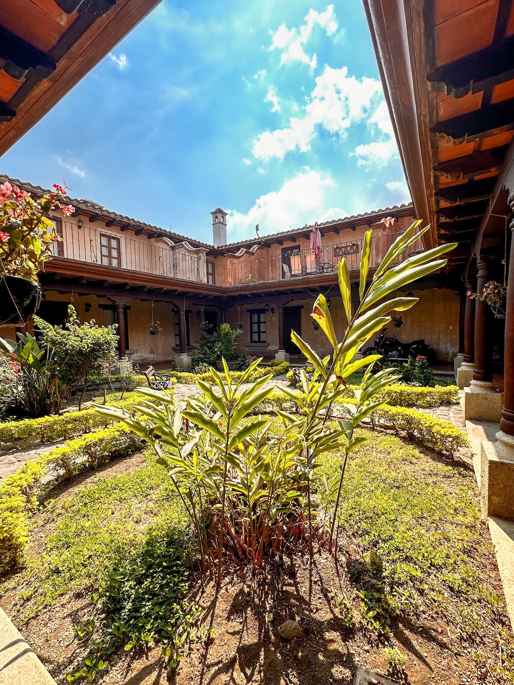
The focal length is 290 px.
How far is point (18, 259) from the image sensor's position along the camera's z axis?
2081 mm

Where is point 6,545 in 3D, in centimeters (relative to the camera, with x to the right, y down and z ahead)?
(-203, 164, 227)

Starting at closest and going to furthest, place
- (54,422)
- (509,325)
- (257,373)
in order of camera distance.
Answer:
1. (509,325)
2. (54,422)
3. (257,373)

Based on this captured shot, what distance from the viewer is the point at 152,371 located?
336 inches

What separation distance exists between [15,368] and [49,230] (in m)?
7.45

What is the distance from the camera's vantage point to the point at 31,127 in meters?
2.10

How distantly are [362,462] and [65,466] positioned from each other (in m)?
4.05

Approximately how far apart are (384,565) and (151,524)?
2.08 meters

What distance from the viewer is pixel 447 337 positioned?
12.0 meters

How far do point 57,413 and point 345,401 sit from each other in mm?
6144

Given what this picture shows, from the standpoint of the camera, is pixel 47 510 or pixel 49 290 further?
pixel 49 290

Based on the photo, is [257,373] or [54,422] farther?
[257,373]

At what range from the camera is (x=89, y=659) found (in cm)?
155

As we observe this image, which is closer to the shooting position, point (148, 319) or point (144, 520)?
point (144, 520)

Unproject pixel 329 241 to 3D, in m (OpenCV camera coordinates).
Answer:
(3.48, -4.86, 13.88)

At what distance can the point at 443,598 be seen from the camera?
6.21 ft

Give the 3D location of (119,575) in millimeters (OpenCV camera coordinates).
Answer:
(-1026, 1741, 2096)

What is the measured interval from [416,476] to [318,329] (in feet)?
33.6

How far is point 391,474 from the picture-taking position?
366 centimetres

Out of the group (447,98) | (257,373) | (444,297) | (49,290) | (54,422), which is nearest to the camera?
(447,98)

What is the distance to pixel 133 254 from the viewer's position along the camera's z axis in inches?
496

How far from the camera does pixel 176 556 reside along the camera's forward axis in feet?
7.37

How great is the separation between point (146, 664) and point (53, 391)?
609cm
